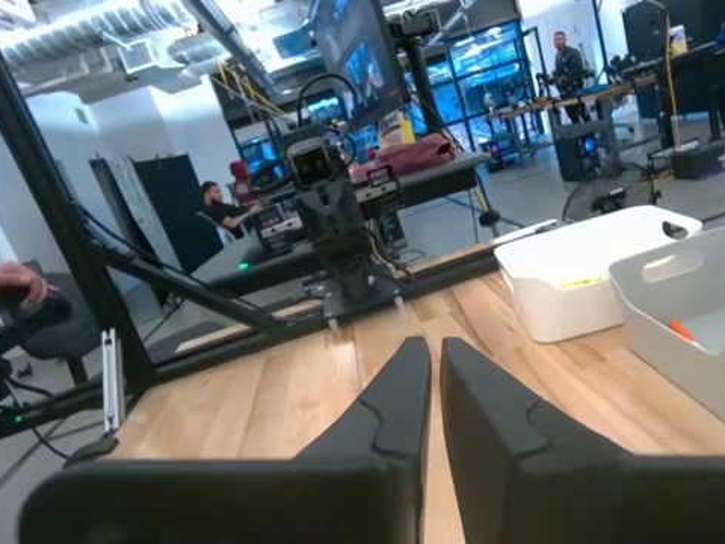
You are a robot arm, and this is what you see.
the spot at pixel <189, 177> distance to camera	5.51 metres
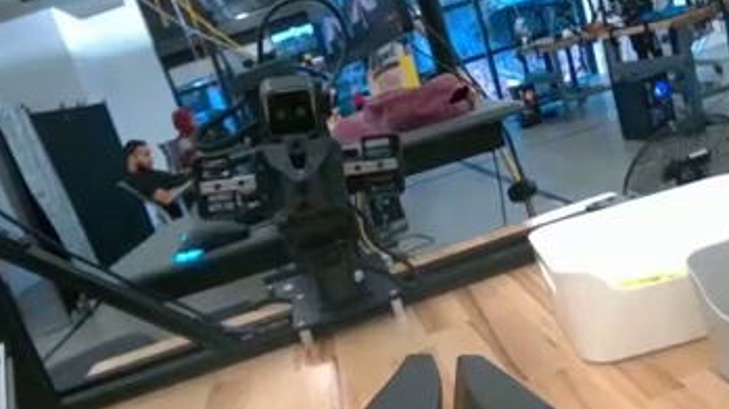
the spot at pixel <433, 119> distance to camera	1.14 metres
